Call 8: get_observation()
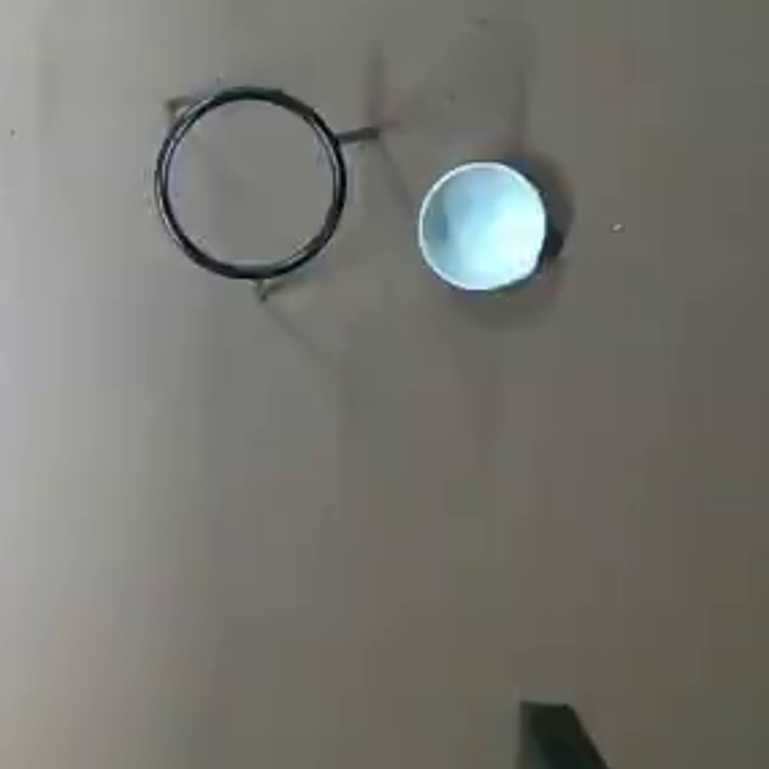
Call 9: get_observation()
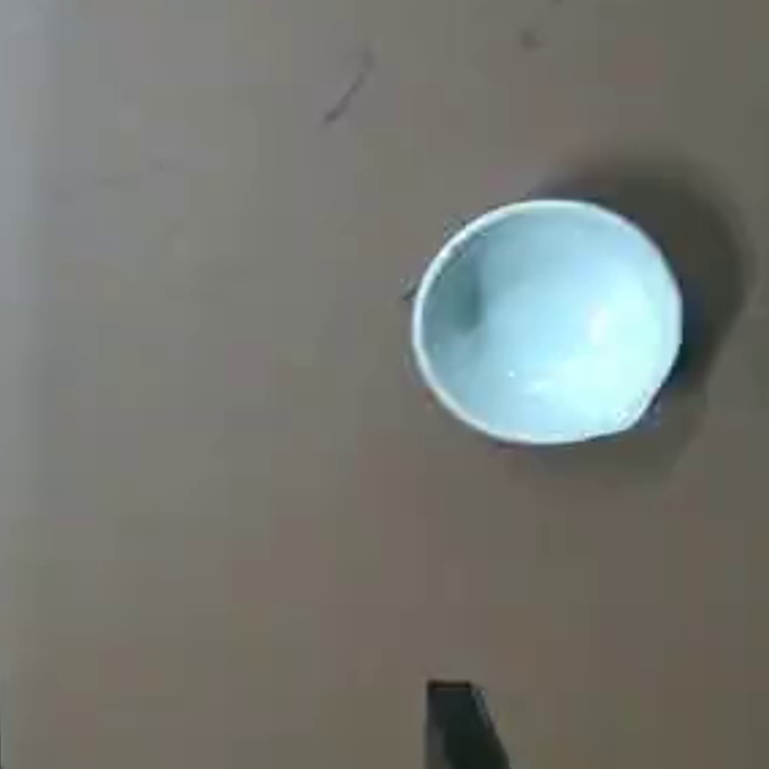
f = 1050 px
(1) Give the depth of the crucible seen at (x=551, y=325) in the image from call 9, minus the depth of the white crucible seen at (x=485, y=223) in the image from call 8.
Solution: -28.0 cm.
